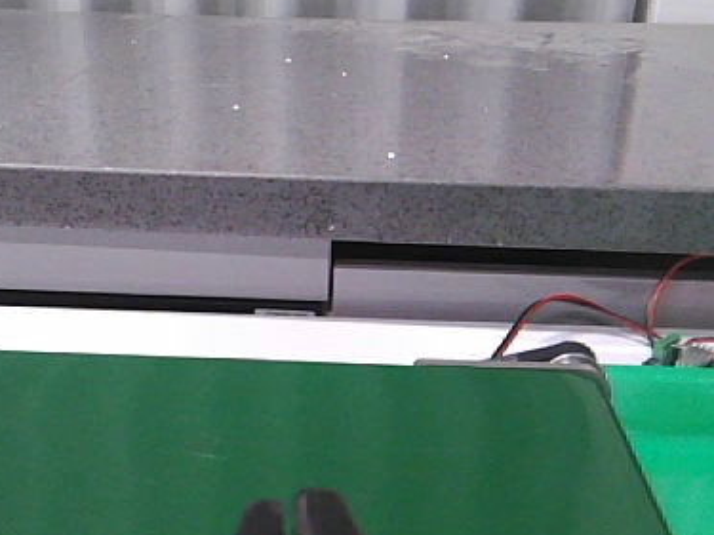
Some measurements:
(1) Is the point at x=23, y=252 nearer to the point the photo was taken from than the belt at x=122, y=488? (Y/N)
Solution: N
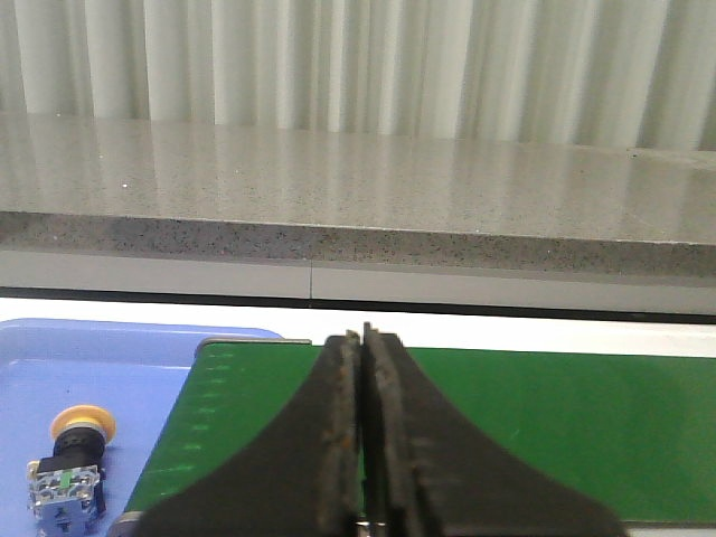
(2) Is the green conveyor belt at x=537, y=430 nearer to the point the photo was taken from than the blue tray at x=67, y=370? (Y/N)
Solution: Y
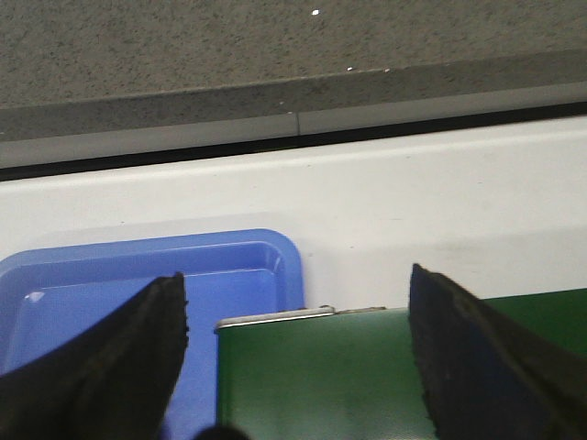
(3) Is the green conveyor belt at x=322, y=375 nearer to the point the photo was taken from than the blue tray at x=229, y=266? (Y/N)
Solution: Y
